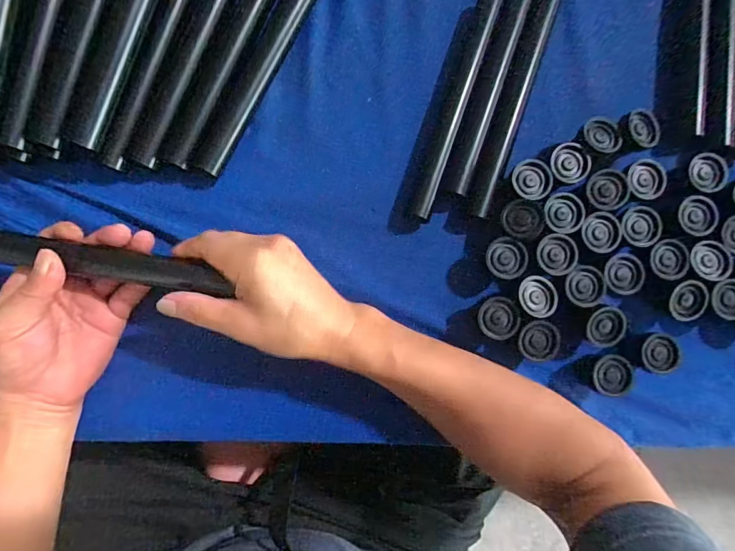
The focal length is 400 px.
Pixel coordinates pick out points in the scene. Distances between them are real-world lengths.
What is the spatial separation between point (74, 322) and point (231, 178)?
0.560 ft

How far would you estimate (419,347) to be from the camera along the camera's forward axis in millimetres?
309

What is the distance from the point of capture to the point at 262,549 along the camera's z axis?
0.364 m

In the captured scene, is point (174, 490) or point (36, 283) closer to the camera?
point (36, 283)

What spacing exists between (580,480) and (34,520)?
0.388 m

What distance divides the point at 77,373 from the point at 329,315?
0.209 m

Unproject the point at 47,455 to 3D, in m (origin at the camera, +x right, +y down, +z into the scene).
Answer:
(-0.241, 0.136, 0.303)

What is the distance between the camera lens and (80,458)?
0.433m

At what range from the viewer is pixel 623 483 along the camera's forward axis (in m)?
0.269

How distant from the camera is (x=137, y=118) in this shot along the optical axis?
0.344m

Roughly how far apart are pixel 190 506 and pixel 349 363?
277mm

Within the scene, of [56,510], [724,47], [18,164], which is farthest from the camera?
[724,47]

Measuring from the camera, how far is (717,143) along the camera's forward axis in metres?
0.357

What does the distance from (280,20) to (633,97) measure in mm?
326

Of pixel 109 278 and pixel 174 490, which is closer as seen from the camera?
pixel 109 278

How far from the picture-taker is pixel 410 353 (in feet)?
0.993

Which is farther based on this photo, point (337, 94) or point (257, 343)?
point (337, 94)

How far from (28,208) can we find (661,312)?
1.841ft

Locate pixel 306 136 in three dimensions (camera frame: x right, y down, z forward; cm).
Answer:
(-5.6, -12.9, 37.1)

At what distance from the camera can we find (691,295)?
0.342 meters

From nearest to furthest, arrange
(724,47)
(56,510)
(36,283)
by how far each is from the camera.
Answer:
(36,283) → (56,510) → (724,47)

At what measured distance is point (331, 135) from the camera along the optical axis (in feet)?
1.226

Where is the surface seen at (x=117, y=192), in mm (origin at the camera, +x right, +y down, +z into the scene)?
(-216, -71, 346)
